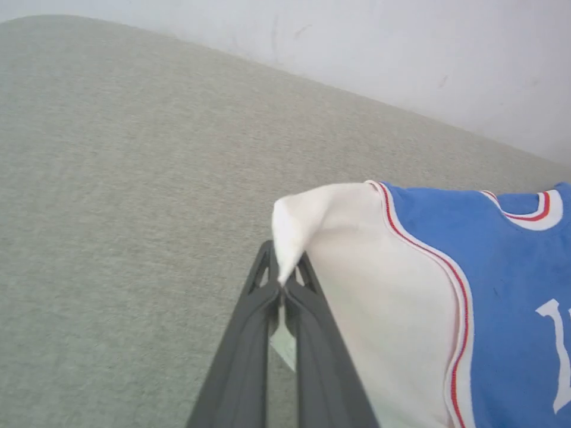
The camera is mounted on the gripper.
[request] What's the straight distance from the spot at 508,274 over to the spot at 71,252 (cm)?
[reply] Somewhere around 27.7 centimetres.
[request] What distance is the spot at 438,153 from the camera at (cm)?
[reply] Its depth is about 30.0 centimetres.
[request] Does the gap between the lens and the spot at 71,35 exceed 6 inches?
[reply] Yes.
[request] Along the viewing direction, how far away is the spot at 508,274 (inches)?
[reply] About 7.7 inches from the camera.
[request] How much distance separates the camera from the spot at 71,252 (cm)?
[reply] The spot at 71,252 sits about 16.4 centimetres away.
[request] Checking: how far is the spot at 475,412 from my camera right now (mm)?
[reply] Estimated at 145 millimetres.
